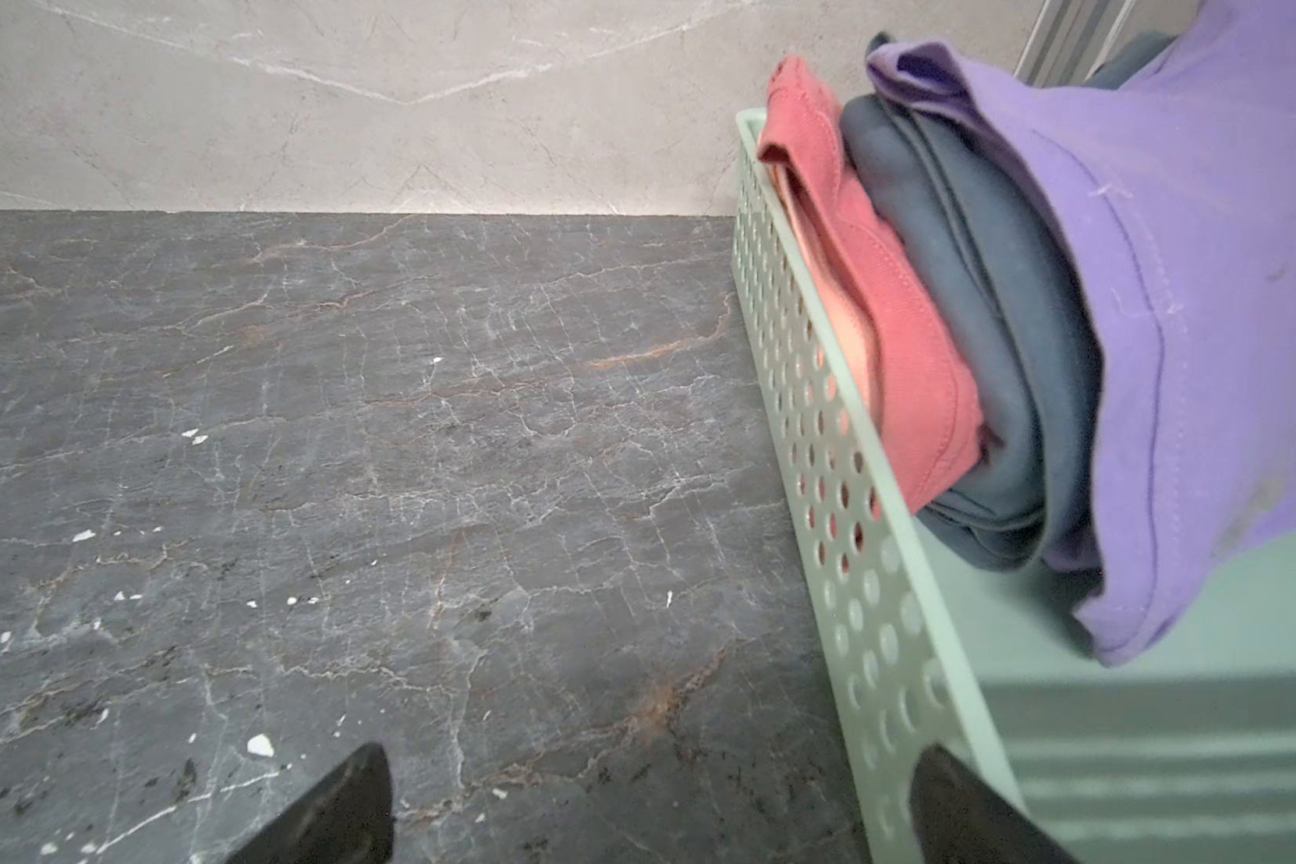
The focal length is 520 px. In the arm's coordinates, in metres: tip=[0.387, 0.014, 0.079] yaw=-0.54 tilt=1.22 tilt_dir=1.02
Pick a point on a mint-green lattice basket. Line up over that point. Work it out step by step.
Mint-green lattice basket: at (1230, 768)
Where the gripper would land: (638, 848)
Error right in the image ~ 0.186 m
Error up in the image ~ 0.019 m
Image right, in the arm's axes = (cos(yaw), sin(yaw)) = (cos(-0.54), sin(-0.54)) = (0.858, -0.514)
Image up, in the arm's axes = (-sin(yaw), cos(yaw)) = (0.514, 0.858)
Move = error right * image right + error up * image up = 0.186 * (0.858, -0.514) + 0.019 * (0.514, 0.858) = (0.169, -0.079) m
Target = tip + move = (0.387, 0.014) + (0.169, -0.079) = (0.556, -0.065) m
Length of the move = sqrt(0.169**2 + (-0.079)**2) = 0.187 m
Lined up before the move (within 0.02 m)? 0.187 >= 0.02, so no
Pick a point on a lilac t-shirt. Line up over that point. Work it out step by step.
Lilac t-shirt: at (1230, 189)
Where the gripper would land: (638, 848)
Error right in the image ~ 0.169 m
Error up in the image ~ 0.133 m
Image right, in the arm's axes = (cos(yaw), sin(yaw)) = (cos(-0.54), sin(-0.54)) = (0.858, -0.514)
Image up, in the arm's axes = (-sin(yaw), cos(yaw)) = (0.514, 0.858)
Move = error right * image right + error up * image up = 0.169 * (0.858, -0.514) + 0.133 * (0.514, 0.858) = (0.213, 0.027) m
Target = tip + move = (0.387, 0.014) + (0.213, 0.027) = (0.600, 0.041) m
Length of the move = sqrt(0.213**2 + 0.027**2) = 0.215 m
Lined up before the move (within 0.02 m)? 0.215 >= 0.02, so no
